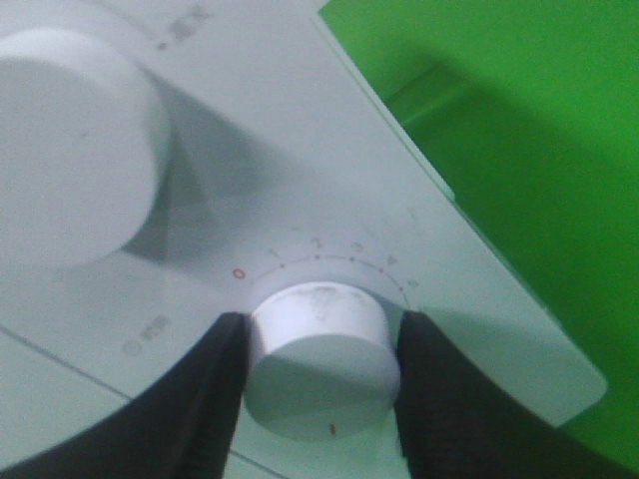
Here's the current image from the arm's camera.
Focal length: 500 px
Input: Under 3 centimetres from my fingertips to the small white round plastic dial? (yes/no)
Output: yes
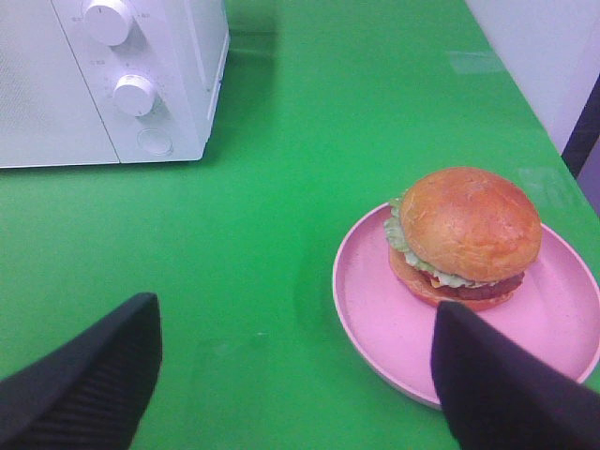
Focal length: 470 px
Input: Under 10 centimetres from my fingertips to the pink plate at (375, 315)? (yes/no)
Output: no
